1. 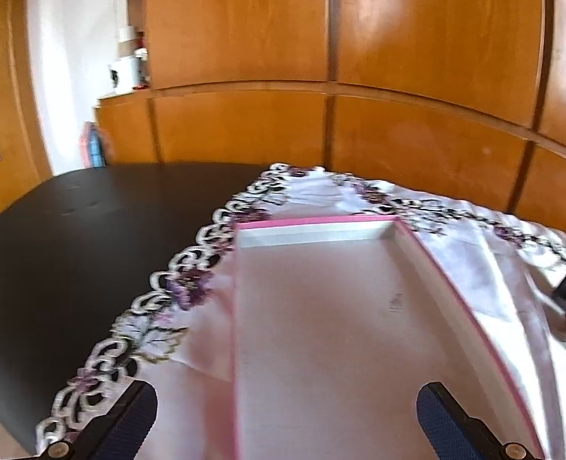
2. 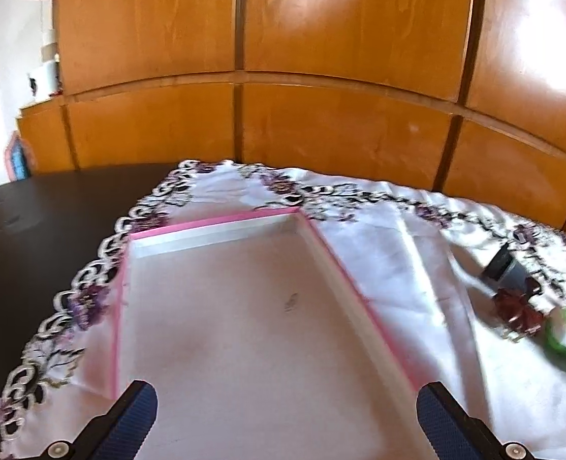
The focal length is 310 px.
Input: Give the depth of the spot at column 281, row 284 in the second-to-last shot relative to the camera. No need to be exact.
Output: 28 cm
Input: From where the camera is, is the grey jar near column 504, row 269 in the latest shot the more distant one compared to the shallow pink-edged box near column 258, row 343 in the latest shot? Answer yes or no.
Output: Yes
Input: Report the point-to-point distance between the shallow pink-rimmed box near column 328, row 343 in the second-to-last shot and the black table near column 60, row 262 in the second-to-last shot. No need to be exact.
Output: 36 cm
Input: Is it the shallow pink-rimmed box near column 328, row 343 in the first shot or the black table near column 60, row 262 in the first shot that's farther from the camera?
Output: The black table
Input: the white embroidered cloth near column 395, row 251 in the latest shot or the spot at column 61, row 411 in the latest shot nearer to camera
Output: The spot at column 61, row 411 in the latest shot
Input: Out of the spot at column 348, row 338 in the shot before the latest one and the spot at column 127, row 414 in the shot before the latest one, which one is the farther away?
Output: The spot at column 348, row 338 in the shot before the latest one
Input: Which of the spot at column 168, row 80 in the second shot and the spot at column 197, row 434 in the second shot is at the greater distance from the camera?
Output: The spot at column 168, row 80 in the second shot
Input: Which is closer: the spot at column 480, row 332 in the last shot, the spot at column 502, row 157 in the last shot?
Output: The spot at column 480, row 332 in the last shot
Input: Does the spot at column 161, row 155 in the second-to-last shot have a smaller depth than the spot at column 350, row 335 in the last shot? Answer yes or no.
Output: No
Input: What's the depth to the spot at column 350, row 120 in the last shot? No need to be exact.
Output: 50 cm
